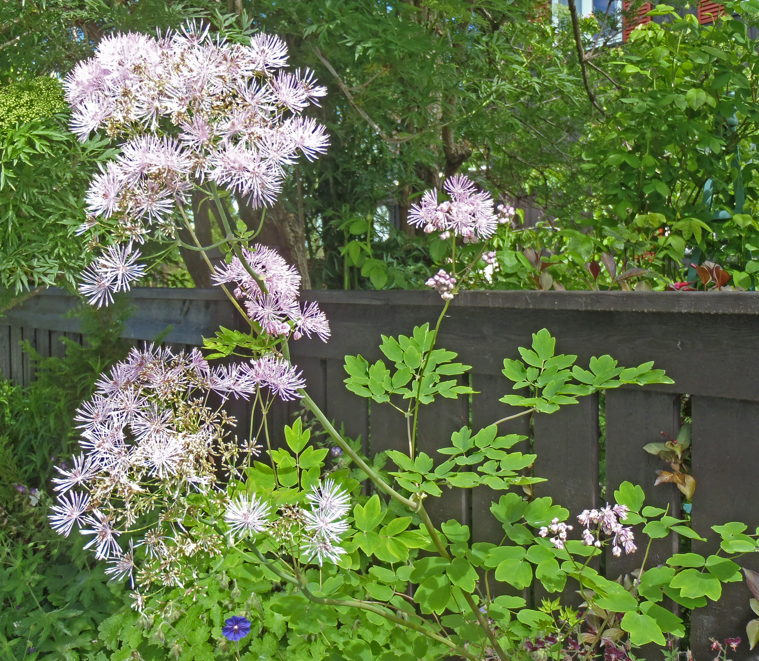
would the vertical fence picket at pixel (568,464) be more than 0.039 meters across
Write 1 for yes and 0 for no.

1

How far is the vertical fence picket at pixel (568,464) from where the picture was taken?

About 1.29 meters from the camera.

